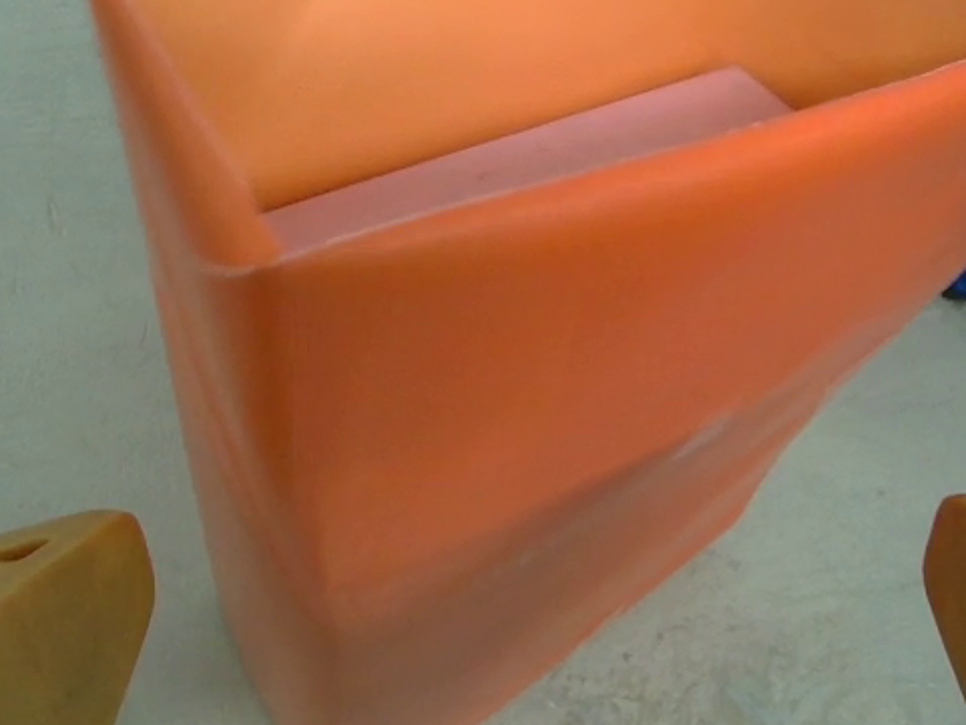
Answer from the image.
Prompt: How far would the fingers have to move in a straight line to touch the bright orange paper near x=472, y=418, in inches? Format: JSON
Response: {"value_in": 0.9}

